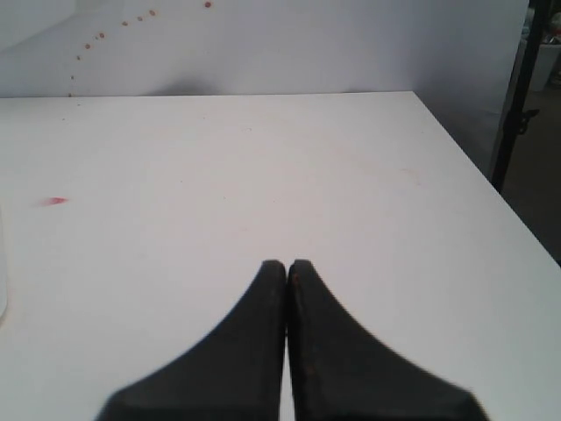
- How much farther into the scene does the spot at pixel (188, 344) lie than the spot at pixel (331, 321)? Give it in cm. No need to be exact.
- 22 centimetres
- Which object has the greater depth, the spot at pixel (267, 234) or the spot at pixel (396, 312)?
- the spot at pixel (267, 234)
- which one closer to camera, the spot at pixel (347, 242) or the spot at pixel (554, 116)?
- the spot at pixel (347, 242)
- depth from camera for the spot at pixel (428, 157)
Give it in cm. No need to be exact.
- 54 centimetres
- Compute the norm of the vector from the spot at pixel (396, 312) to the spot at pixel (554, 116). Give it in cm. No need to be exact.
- 276 centimetres
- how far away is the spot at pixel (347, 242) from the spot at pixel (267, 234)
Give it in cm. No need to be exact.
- 8 centimetres
